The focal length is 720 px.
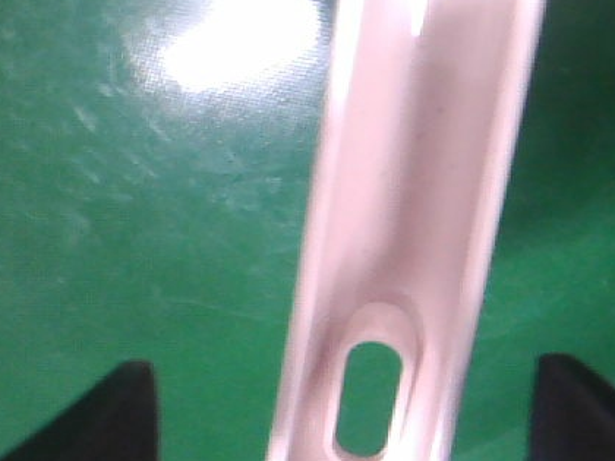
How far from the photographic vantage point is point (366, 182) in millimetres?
154

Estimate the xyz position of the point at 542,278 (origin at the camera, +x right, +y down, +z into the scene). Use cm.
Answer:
(6.5, 1.4, 19.9)

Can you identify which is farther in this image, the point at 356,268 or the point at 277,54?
the point at 277,54

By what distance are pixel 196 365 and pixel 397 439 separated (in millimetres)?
110

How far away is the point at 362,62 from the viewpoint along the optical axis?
178 millimetres

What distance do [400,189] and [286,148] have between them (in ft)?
0.173

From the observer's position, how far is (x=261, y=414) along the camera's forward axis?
245 millimetres

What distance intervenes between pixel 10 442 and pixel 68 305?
75mm

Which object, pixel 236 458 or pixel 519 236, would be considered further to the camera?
pixel 236 458

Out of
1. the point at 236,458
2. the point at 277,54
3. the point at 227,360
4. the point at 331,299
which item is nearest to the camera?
the point at 331,299

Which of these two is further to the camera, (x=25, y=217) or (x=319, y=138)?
(x=25, y=217)

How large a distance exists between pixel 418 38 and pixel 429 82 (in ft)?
0.036

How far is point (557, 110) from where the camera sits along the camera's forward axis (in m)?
0.177

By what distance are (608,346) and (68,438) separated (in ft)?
0.531

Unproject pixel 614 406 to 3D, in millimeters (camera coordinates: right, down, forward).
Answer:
(42, 24, 97)

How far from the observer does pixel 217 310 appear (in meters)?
0.228

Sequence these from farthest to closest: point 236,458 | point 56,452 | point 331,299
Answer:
point 236,458, point 331,299, point 56,452

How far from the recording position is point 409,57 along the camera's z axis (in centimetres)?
17.5

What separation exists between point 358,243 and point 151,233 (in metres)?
0.089

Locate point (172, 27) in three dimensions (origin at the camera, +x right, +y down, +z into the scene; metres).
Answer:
(-0.035, -0.052, 0.188)

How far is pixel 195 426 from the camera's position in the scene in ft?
0.835

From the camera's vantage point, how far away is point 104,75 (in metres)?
0.200

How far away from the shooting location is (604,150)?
0.178m
